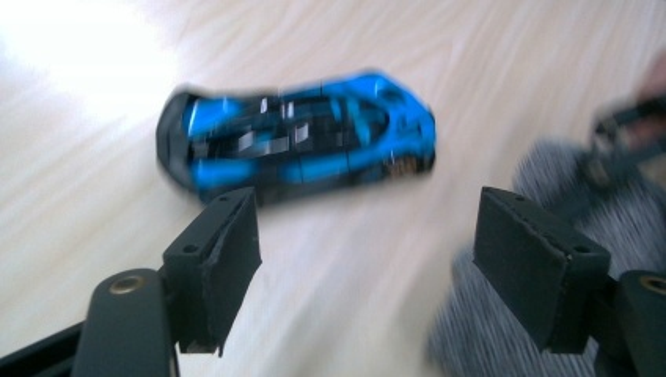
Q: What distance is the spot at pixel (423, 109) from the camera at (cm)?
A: 19.8 cm, roughly.
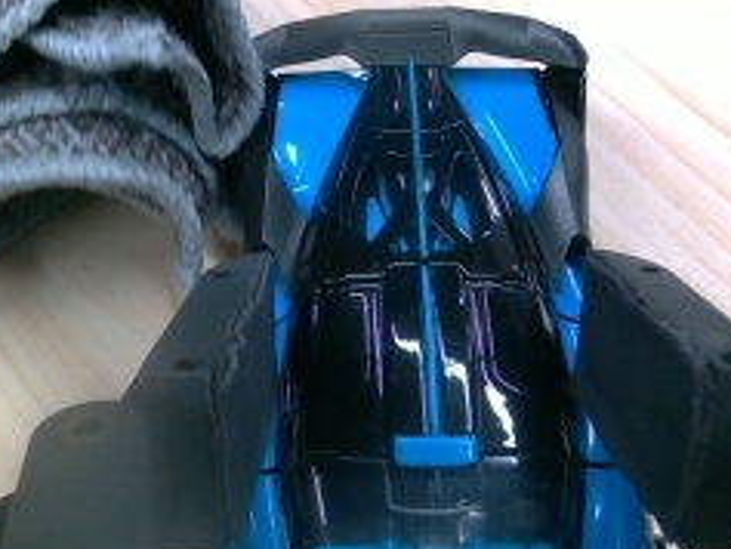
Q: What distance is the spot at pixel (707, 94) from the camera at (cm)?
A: 16.6 cm, roughly.
